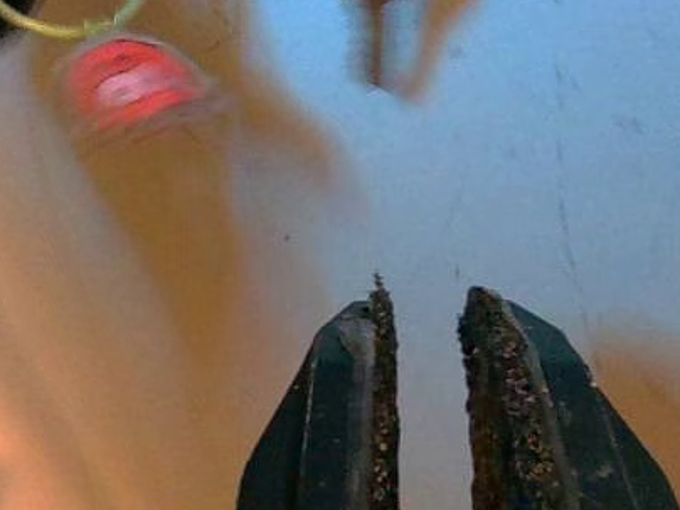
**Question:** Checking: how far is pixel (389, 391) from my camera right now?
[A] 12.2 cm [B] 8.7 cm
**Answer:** [B]

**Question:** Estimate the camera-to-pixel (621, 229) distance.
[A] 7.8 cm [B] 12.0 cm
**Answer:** [B]

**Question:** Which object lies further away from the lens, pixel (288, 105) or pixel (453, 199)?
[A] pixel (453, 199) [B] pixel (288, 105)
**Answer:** [B]

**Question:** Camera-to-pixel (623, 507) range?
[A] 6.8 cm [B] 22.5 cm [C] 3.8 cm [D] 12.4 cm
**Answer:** [A]

